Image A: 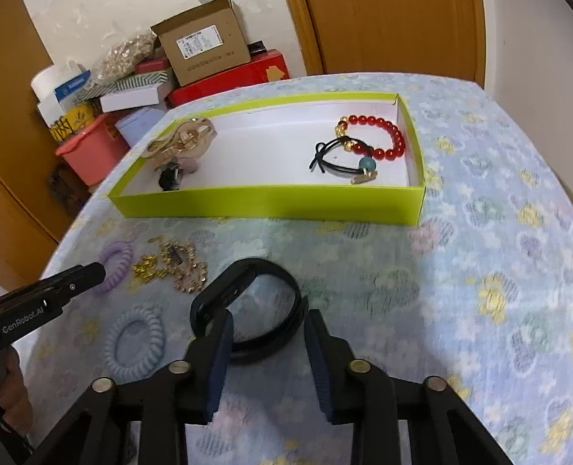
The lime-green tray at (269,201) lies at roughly 17.1 centimeters from the camera.
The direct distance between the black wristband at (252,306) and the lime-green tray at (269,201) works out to 6.9 centimeters.
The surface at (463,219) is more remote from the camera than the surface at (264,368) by 3.0 centimeters.
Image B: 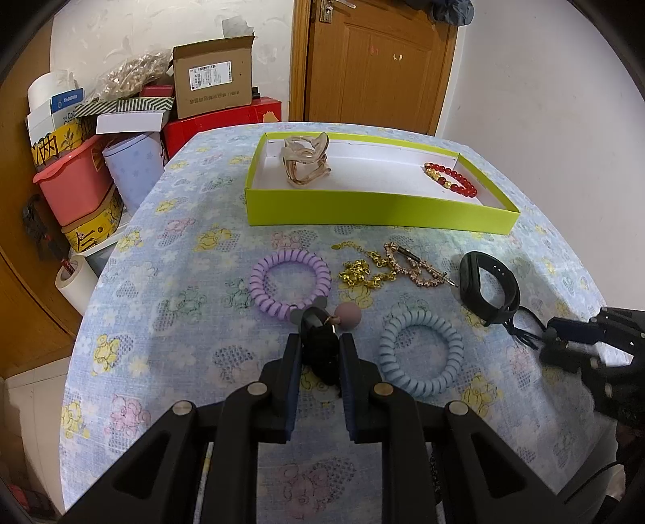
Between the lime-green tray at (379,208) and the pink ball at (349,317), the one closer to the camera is the pink ball.
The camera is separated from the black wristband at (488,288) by 16.6 centimeters.
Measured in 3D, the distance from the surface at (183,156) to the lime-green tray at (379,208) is 29.3 centimeters.
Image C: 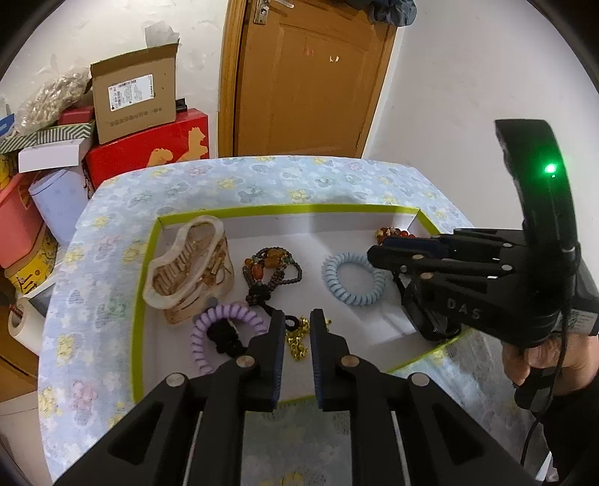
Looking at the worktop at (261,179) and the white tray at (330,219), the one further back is the worktop.
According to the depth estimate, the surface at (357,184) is 31.9 centimeters from the camera.
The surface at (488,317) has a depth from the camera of 7.5 centimeters.
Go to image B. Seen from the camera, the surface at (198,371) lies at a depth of 11.3 centimeters.
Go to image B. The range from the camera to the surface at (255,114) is 66.3 centimeters.
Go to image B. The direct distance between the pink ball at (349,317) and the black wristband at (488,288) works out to 12.4 centimeters.
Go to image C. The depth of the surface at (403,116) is 106.1 centimeters.
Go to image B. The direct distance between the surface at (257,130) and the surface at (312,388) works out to 41.0 centimeters.
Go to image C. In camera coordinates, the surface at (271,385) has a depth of 7.0 centimeters.
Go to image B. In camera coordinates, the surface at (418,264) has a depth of 17.4 centimeters.
